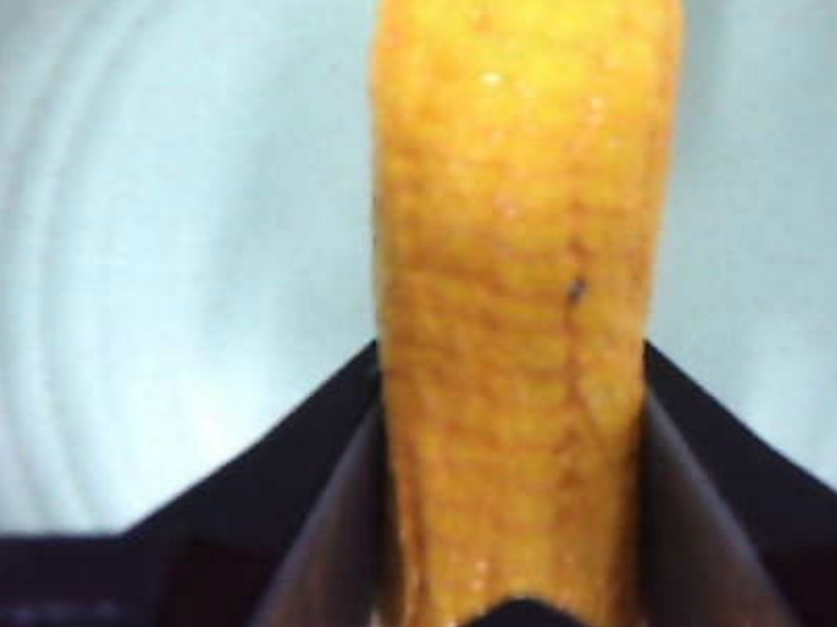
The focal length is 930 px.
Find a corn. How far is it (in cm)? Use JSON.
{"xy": [524, 223], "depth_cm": 9.1}
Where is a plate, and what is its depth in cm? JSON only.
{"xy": [79, 142], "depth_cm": 14.6}
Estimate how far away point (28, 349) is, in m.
0.147
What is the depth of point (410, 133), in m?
0.094
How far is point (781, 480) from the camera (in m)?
0.091
